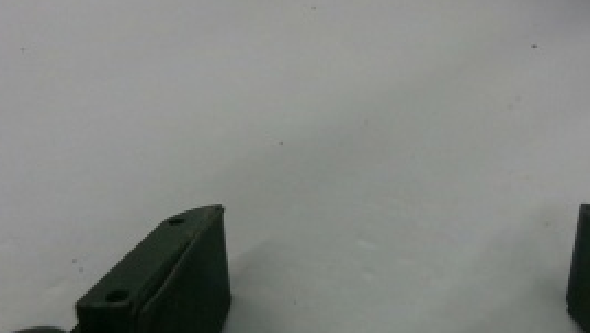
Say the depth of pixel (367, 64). Somewhere near 14.3 centimetres.
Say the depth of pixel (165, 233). Somewhere near 7.9 centimetres.
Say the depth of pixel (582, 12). Somewhere near 14.8 centimetres.
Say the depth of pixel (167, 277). Somewhere near 6.9 centimetres.
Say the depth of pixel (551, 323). Somewhere near 9.5 centimetres.
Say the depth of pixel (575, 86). Somewhere near 13.1 centimetres.
